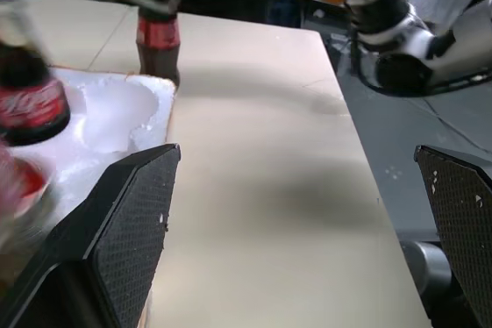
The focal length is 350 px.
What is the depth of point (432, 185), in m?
0.093
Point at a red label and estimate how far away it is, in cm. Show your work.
Pixel: (154, 35)
Edge pixels: (138, 32), (179, 34)
Apparent size = √((179 - 138)² + (34 - 32)²) = 41 px
Actual size ≈ 4.9 cm
Distance from the camera = focal length × actual size / apparent size = 350 × 4.9 / 41 = 41.8 cm
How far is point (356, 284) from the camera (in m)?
0.305
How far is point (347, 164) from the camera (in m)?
0.429
